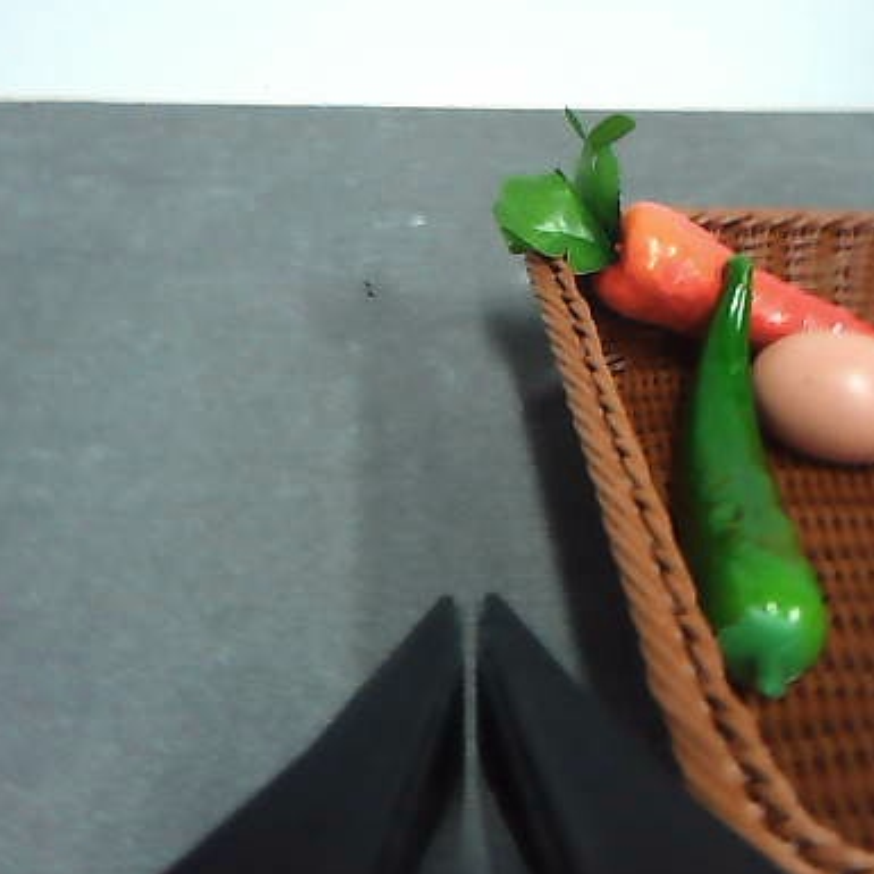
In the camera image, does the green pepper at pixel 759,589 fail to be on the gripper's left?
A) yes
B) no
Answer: A)
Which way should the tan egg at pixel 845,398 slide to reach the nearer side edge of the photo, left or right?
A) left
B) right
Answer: B)
